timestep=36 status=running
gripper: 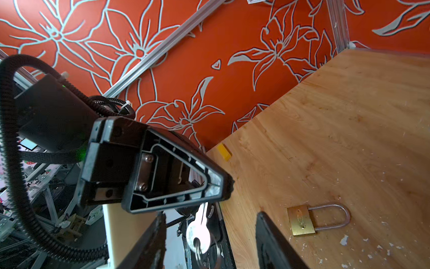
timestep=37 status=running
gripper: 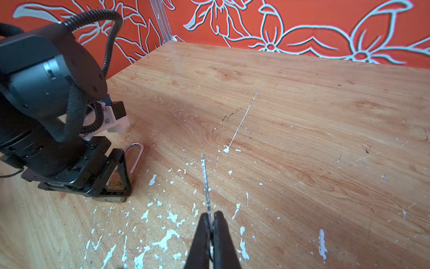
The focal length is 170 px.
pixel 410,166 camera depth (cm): 23.8
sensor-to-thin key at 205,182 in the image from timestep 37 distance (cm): 26.2
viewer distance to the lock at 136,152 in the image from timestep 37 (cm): 34.8
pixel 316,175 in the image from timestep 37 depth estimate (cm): 25.2
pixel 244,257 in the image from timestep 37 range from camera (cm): 20.8
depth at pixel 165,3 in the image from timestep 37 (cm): 68.1
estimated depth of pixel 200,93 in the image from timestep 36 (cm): 69.2
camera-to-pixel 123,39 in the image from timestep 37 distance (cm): 65.3
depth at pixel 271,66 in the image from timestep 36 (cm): 70.1
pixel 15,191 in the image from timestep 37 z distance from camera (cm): 33.9
